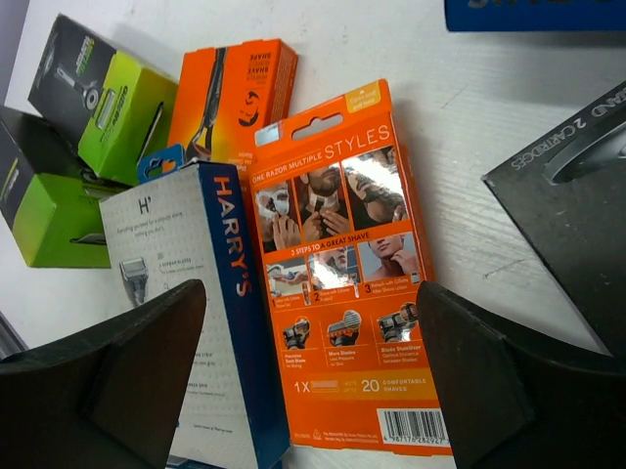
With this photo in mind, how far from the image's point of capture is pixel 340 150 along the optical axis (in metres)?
0.21

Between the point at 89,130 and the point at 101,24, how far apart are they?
0.20 metres

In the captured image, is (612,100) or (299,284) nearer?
(612,100)

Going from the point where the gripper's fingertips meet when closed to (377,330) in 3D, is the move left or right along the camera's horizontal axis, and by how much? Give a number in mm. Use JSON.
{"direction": "right", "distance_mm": 37}

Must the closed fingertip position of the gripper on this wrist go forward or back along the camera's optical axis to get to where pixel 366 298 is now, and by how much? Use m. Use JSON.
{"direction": "forward", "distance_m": 0.054}

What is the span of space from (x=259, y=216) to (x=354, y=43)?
0.13 metres

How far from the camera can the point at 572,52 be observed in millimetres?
189

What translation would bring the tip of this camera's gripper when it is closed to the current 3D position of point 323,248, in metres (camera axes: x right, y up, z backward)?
(0.010, 0.010, -0.067)

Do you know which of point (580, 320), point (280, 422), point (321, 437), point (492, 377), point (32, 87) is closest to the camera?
point (492, 377)

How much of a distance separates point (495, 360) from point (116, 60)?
0.35 meters

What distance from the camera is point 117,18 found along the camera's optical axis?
16.66 inches

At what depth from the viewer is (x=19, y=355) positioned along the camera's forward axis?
7.5cm

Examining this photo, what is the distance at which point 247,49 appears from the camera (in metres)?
0.28

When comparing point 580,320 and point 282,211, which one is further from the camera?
point 282,211

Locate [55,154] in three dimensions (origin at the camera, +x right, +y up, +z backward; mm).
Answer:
(-216, 66, -323)

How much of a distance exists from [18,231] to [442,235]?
303mm

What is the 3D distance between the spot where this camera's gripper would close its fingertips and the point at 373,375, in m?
0.08

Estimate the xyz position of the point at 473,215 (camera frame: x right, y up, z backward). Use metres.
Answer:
(0.088, 0.010, -0.208)

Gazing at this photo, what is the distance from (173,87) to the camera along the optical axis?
318mm

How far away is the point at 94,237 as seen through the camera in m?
0.29

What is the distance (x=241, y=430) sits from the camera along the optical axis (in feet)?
0.74

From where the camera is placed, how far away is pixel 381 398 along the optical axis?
198mm

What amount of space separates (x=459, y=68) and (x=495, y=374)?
190mm

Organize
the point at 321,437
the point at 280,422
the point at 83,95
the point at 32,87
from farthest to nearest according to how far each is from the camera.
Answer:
1. the point at 32,87
2. the point at 83,95
3. the point at 280,422
4. the point at 321,437

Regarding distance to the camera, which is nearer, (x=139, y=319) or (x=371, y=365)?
(x=139, y=319)

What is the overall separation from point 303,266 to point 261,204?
49 mm

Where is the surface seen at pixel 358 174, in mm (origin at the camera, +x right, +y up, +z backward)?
(26, 32, -207)
